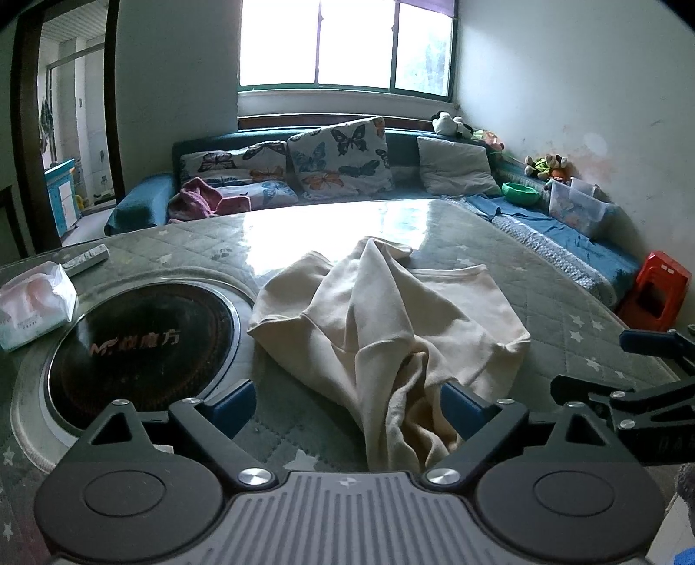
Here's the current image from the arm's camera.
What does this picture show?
It shows a gripper in front of a crumpled cream cloth on a quilted table in a living room.
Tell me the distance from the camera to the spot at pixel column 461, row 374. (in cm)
24.1
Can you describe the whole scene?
A cream piece of fabric lies crumpled on a table with a grey-green quilted, star-patterned cover and a round black panel set into it. Behind the table is a blue sofa with patterned pillows under a bright window, with plush toys and a plastic bin off to the right. Dark gripper parts with blue-tipped fingers fill the bottom of the view.
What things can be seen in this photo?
Cloth, table, gripper, sofa, pillows, window, stool, tissue packet, plush toys
